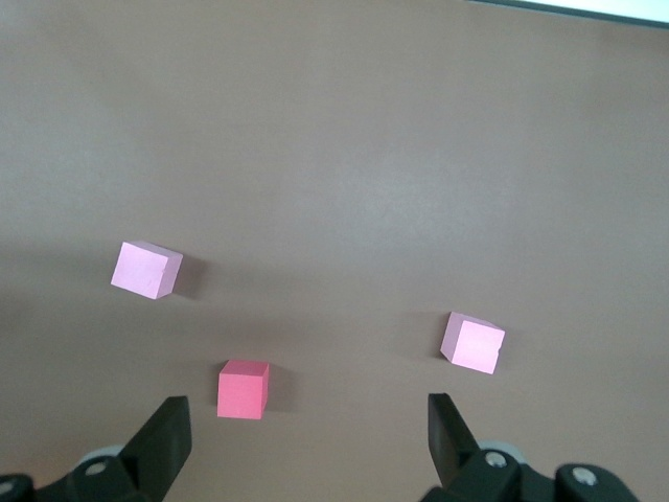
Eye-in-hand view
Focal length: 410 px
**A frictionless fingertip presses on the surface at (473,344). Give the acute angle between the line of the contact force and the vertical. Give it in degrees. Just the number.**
2

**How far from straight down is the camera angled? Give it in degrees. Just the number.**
3

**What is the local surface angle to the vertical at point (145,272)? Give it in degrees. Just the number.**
89

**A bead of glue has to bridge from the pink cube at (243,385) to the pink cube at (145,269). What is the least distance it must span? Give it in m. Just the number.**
0.126

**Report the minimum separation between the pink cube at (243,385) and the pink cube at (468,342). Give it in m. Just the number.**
0.248

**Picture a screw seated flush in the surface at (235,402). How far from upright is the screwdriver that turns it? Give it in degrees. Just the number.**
0

